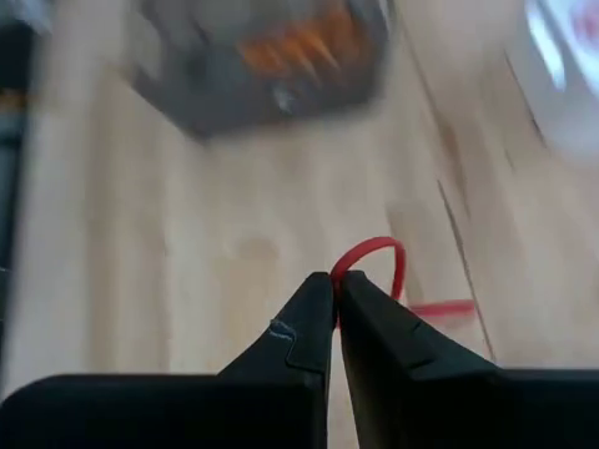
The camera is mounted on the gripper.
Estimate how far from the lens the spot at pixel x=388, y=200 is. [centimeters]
around 30.8 centimeters

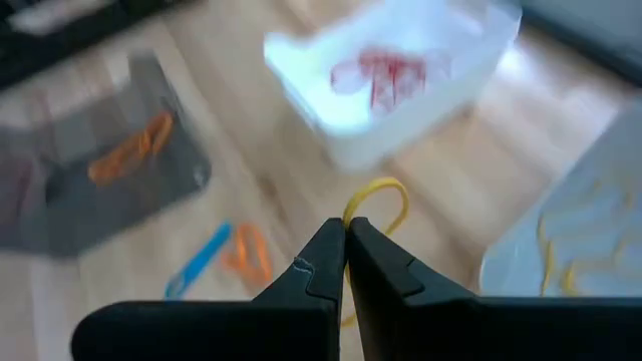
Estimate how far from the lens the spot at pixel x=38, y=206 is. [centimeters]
around 34.0 centimeters

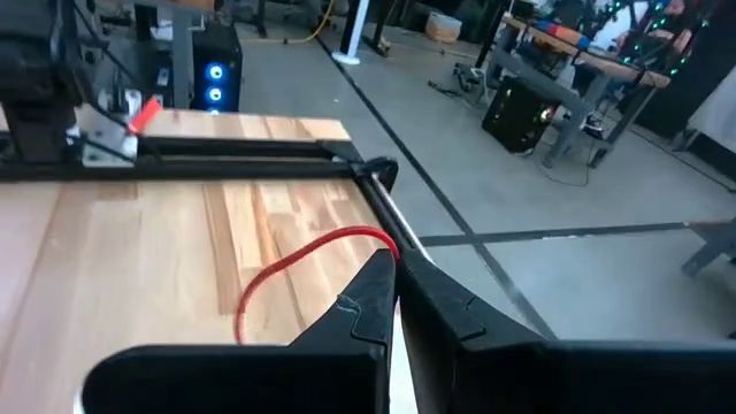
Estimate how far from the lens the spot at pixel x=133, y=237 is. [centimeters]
around 37.2 centimeters

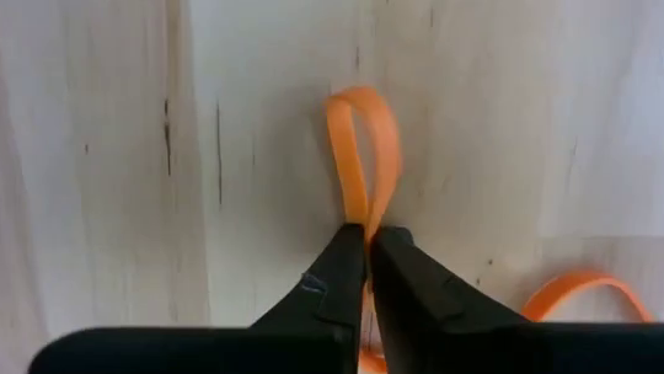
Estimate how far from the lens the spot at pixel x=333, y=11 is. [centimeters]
around 9.0 centimeters

